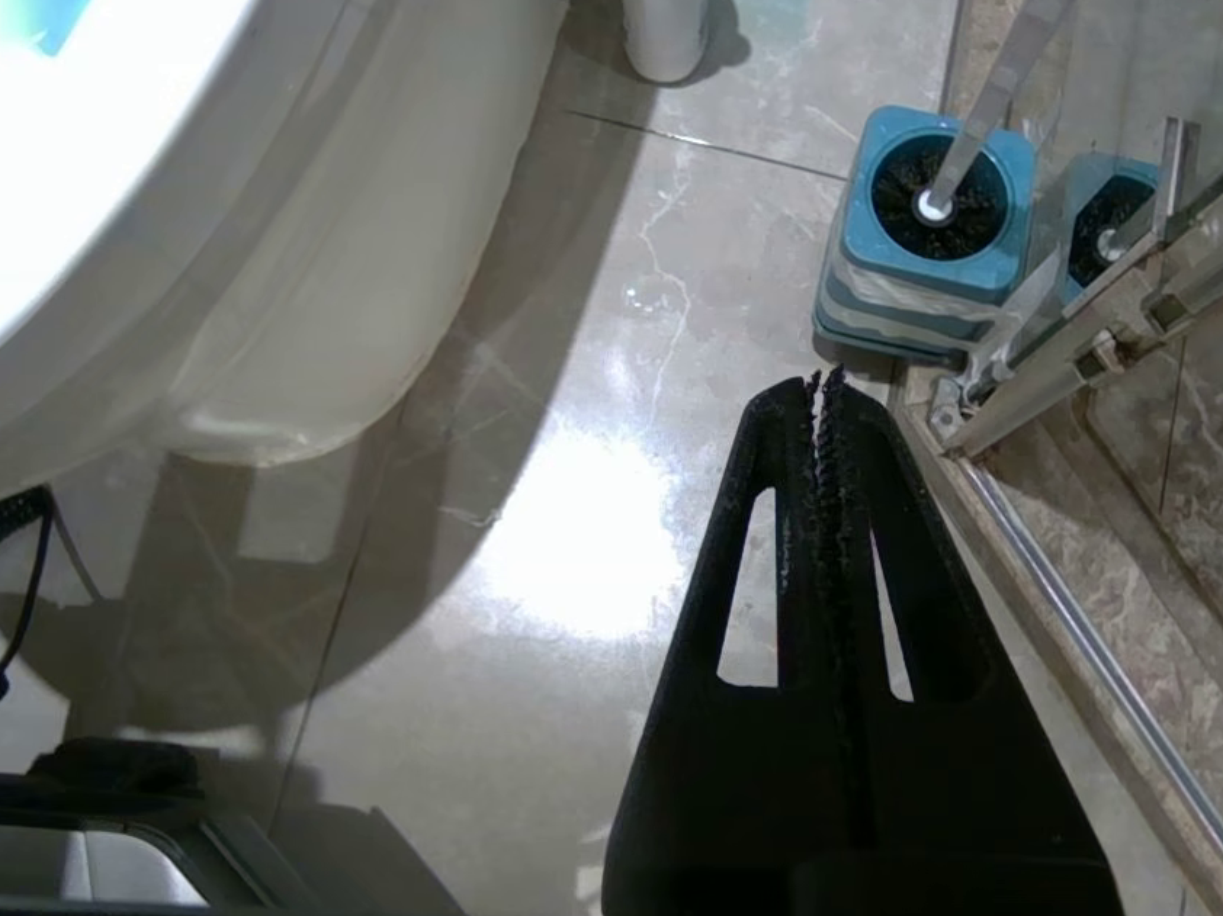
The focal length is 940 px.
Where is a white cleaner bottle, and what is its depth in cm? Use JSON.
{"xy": [648, 0], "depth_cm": 62.5}
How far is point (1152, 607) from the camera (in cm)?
60.4
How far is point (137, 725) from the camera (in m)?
0.620
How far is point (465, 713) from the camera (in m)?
0.630
